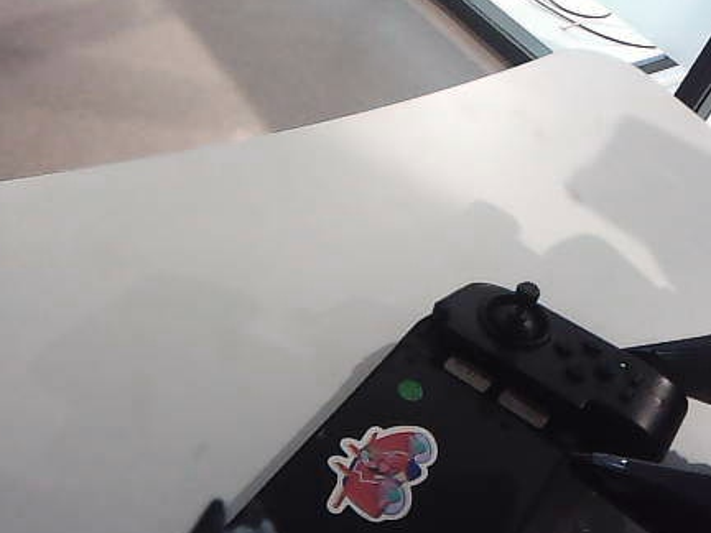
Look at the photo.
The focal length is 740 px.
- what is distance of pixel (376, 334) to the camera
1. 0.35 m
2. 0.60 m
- 1.
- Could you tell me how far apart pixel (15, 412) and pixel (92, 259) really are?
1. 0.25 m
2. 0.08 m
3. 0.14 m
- 2.
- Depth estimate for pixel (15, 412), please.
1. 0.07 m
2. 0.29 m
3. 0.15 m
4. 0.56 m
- 2.
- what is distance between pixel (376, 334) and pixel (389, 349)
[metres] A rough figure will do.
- 0.01 m
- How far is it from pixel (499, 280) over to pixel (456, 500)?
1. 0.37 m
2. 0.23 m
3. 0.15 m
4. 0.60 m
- 3.
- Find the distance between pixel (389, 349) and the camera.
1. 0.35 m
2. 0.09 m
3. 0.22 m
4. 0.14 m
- 1.
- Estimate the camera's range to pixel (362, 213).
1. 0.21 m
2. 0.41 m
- 2.
